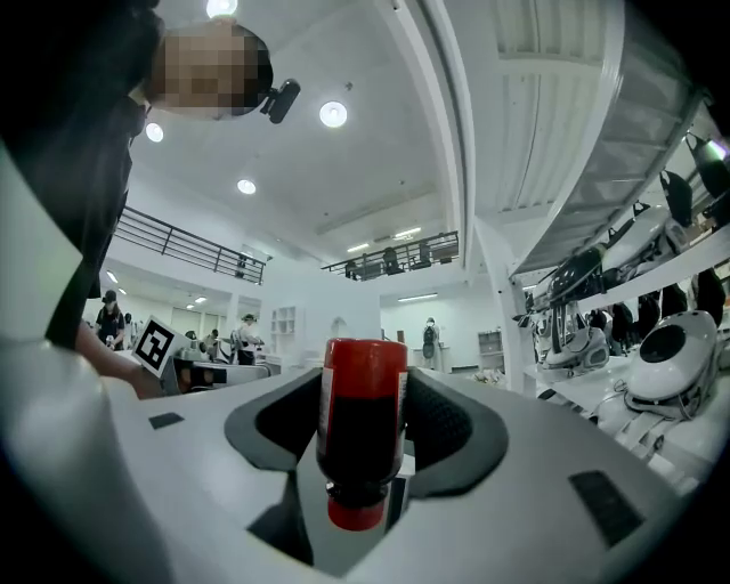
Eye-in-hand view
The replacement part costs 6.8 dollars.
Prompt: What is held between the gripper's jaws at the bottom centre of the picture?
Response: It's a bottle with a red cap and a dark middle.

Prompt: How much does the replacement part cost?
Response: It costs 6.8 dollars.

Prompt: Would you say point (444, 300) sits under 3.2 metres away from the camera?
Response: No

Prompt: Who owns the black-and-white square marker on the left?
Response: The photo can't show who owns it.

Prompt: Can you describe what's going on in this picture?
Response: A gripper holds a red and dark bottle upside down in a bright white room with an upper railing, shelves of equipment on the right, and a person in dark clothes leaning in on the left.

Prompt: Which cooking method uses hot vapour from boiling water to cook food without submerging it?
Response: That method is steaming.

